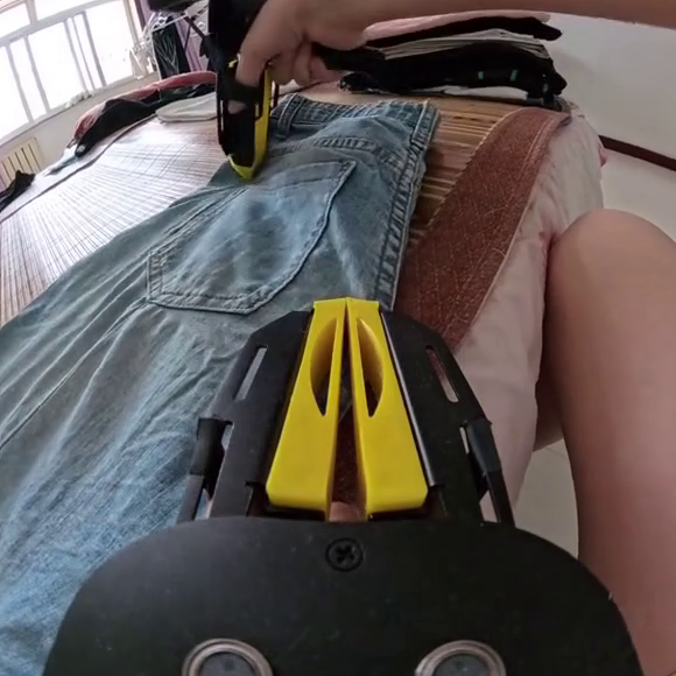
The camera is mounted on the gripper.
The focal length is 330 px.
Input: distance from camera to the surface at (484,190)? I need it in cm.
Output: approximately 42.1 cm
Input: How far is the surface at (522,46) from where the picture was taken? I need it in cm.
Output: approximately 66.2 cm
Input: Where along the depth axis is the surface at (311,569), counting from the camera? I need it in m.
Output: approximately 0.051 m
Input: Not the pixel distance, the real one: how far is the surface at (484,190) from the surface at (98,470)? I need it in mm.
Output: approximately 577 mm
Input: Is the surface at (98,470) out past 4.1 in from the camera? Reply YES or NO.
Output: YES
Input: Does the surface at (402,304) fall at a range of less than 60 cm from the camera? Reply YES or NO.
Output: YES
